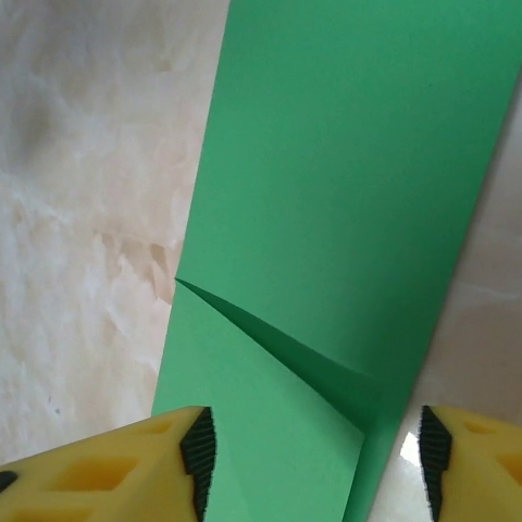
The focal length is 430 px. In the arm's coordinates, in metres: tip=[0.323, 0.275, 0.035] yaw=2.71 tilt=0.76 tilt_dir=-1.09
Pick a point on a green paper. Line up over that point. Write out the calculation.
Green paper: pixel (357, 111)
Where the gripper would land: (371, 399)
Gap right in the image ≈ -0.003 m
Gap up in the image ≈ 0.076 m
Image right, in the arm's axes = (cos(yaw), sin(yaw)) = (cos(2.71), sin(2.71)) = (-0.908, 0.418)
Image up, in the arm's axes = (-sin(yaw), cos(yaw)) = (-0.418, -0.908)
Move = gap right × image right + gap up × image up = -0.003 × (-0.908, 0.418) + 0.076 × (-0.418, -0.908) = (-0.029, -0.070) m
Target = tip + move = (0.323, 0.275) + (-0.029, -0.070) = (0.294, 0.205) m
Distance to move = √((-0.029)² + (-0.070)²) = 0.076 m
Lined up already (within 0.02 m)? 0.076 ≥ 0.02, so no
